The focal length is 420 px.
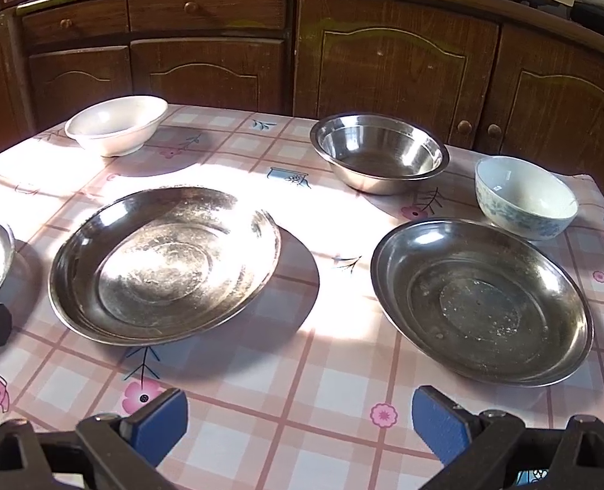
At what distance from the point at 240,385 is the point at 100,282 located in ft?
0.59

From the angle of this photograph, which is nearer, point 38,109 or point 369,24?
point 369,24

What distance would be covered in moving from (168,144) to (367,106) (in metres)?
0.41

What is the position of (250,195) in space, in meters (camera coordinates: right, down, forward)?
(-0.059, -0.058, 0.475)

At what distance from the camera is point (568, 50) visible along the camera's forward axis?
23.29 inches

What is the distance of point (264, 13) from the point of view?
2.413ft

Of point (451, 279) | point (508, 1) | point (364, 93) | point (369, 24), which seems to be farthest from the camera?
point (364, 93)

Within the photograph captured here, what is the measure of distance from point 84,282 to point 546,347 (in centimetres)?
42.6

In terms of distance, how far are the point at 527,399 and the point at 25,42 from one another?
1320 millimetres

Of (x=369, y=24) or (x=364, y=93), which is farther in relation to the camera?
(x=364, y=93)

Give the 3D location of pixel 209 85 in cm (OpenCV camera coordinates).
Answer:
(-20.0, -35.7, 85.9)

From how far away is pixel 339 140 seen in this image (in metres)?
0.54

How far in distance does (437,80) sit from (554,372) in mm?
608

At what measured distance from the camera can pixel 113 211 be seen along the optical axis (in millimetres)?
411

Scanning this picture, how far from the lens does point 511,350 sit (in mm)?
315

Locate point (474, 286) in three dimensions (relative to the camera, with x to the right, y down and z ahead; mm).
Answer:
(167, 37, 377)

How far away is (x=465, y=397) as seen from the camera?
27.9 centimetres

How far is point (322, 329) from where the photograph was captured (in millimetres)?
328

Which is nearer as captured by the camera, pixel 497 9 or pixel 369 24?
pixel 497 9

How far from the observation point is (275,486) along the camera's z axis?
0.23 metres

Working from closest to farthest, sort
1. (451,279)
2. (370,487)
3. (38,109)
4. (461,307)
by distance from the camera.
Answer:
(370,487), (461,307), (451,279), (38,109)

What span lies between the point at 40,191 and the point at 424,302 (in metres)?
0.49

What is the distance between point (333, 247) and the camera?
1.348ft
